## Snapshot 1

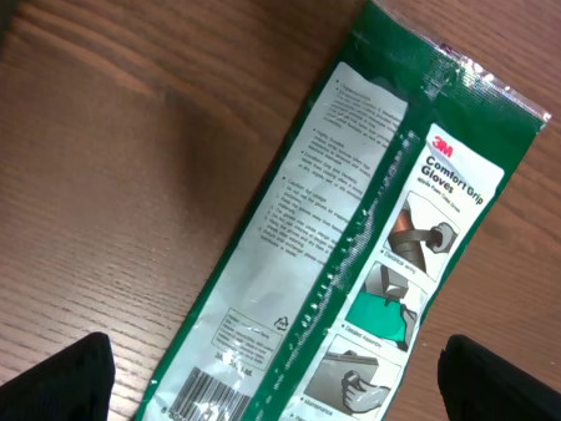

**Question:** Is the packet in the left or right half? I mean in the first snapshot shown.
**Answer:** right

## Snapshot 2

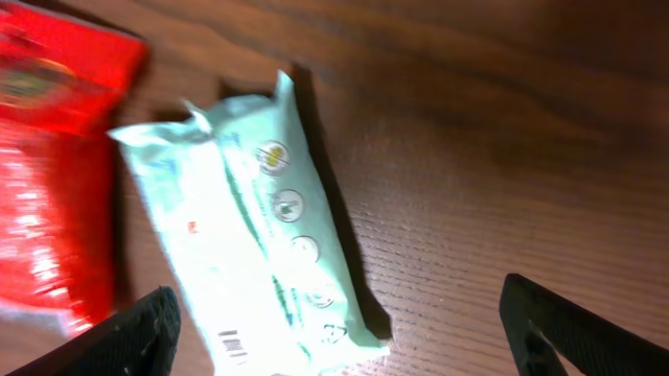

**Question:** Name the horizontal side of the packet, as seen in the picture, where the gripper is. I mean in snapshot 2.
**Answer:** right

